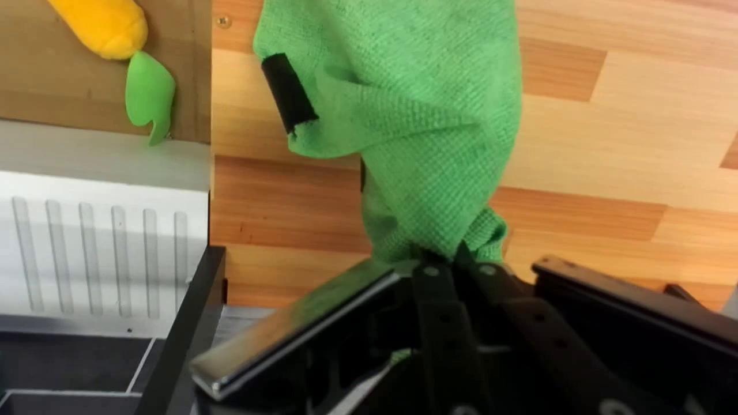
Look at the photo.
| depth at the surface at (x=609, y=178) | 0.28m |
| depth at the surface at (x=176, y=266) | 0.28m |
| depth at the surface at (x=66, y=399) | 0.25m |
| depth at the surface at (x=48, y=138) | 0.31m |
